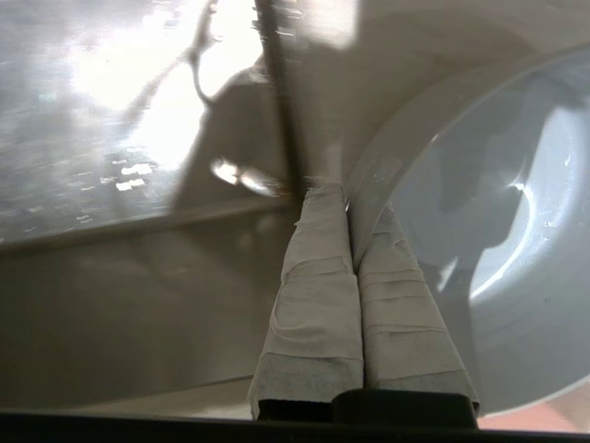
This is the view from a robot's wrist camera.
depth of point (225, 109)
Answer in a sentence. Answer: That's 13.6 inches.
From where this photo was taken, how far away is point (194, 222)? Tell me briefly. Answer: 15.1 inches.
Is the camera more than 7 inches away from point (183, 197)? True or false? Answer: True
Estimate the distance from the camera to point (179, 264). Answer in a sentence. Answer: That's 15.5 inches.
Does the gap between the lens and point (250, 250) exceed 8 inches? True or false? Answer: True
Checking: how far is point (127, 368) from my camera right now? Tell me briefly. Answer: About 15.6 inches.
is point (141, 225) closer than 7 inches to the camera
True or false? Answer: False
